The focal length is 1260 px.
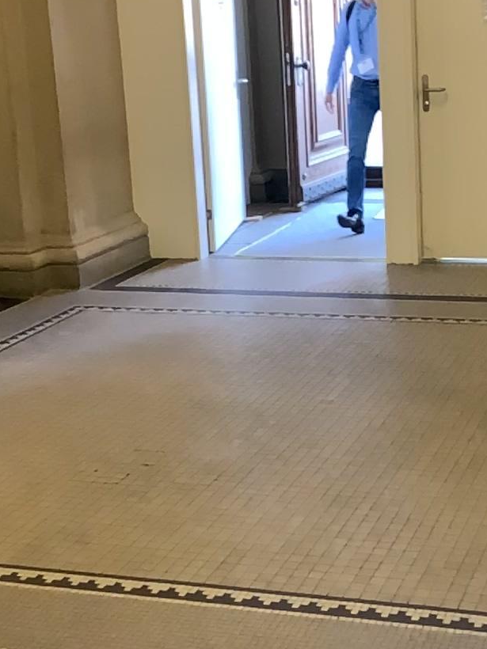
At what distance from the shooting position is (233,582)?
3471 millimetres

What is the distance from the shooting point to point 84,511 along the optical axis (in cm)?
403

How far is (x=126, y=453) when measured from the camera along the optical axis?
14.8 ft

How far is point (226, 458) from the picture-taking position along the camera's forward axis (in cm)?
442
